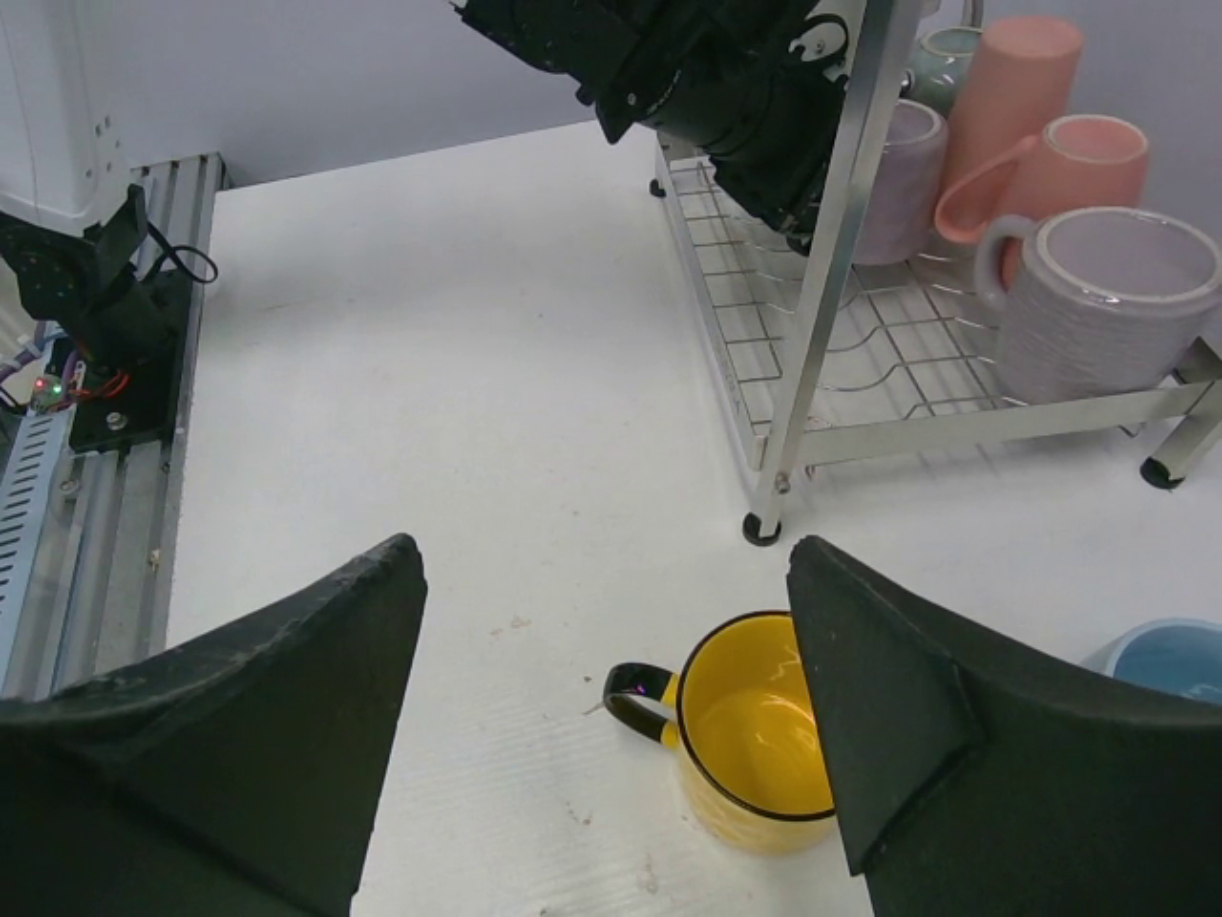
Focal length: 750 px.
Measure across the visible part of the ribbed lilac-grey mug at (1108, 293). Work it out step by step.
Physical size ≈ 10.8 cm
Endpoints: (1108, 207), (1108, 394)
Size in pixels = 394 - 207 = 187 px
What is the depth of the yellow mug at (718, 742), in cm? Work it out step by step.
Physical size ≈ 9.6 cm
Endpoints: (695, 647), (744, 849)
Size in pixels = sqrt((744 - 695)^2 + (849 - 647)^2) = 208 px
Distance from the camera = focal length * physical size / size in pixels = 750 * 9.6 / 208 = 34.6 cm
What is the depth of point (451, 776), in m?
0.378
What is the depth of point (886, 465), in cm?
48.7
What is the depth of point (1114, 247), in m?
0.406
